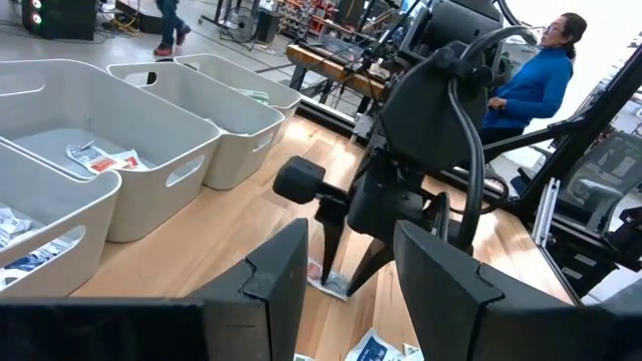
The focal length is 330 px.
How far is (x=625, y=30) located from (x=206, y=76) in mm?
3599

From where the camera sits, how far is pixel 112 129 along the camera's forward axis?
38.6 cm

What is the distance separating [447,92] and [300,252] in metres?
0.167

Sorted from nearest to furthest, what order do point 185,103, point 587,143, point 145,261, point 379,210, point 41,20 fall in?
point 379,210
point 145,261
point 185,103
point 587,143
point 41,20

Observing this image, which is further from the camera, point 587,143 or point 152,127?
point 587,143

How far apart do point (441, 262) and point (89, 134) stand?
0.443 m

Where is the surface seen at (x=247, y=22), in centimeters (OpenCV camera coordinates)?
(-92.7, -195.0, 391.6)

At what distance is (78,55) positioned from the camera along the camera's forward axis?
8.273 feet

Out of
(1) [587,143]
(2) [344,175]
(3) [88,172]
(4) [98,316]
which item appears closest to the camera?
(4) [98,316]

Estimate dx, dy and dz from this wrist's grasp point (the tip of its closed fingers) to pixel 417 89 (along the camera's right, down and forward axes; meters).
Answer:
(0.051, -0.080, 0.100)

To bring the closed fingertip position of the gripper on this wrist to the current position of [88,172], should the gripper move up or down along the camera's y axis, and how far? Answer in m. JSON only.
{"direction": "up", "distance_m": 0.030}

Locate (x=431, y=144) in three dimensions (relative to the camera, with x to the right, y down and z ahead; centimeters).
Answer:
(7.1, -2.5, 21.3)

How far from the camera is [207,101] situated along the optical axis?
1.642 feet

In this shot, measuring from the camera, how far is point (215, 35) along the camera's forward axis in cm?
382.7

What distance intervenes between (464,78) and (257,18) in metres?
4.196

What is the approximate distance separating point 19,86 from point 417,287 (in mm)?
412

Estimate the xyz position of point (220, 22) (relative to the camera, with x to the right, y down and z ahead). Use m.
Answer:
(-1.303, -2.024, 4.060)

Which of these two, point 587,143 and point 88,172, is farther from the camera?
point 587,143

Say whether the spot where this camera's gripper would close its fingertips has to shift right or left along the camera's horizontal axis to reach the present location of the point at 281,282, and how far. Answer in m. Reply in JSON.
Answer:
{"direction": "left", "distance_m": 0.019}

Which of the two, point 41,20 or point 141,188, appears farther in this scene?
point 41,20

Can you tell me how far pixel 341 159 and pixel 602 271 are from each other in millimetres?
706

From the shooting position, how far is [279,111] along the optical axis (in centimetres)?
47.3

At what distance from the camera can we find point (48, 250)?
0.749ft

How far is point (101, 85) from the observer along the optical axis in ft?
1.207

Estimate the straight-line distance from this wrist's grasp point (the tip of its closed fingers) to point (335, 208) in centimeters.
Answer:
20.5

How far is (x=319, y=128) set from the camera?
746 millimetres

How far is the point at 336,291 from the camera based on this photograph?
1.067ft
